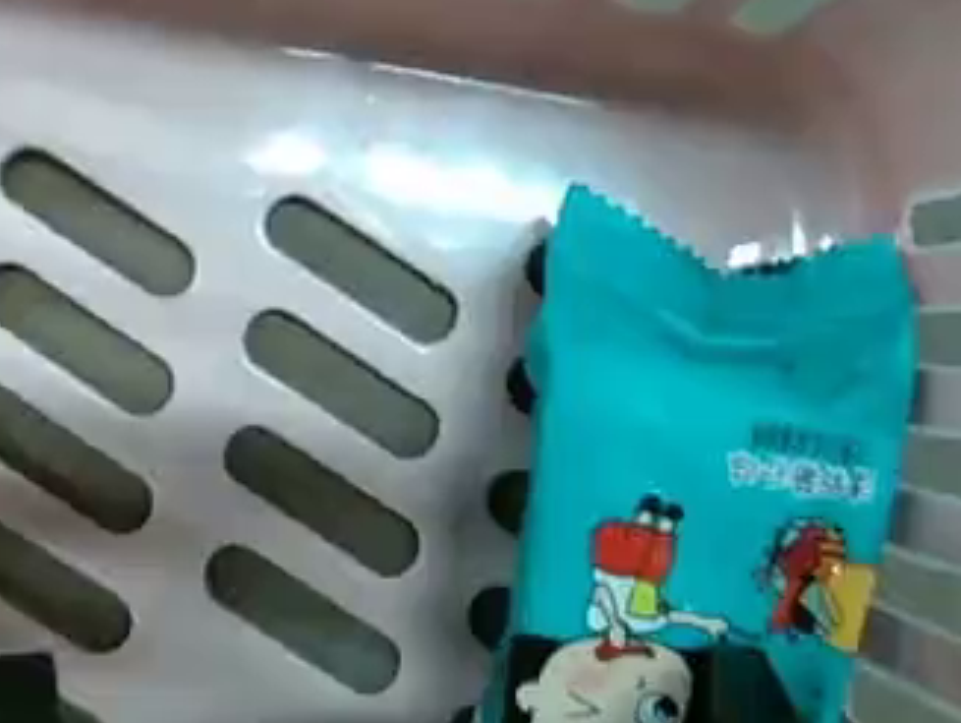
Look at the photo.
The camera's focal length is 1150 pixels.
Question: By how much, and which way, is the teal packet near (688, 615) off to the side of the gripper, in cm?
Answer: 3.8 centimeters to the right

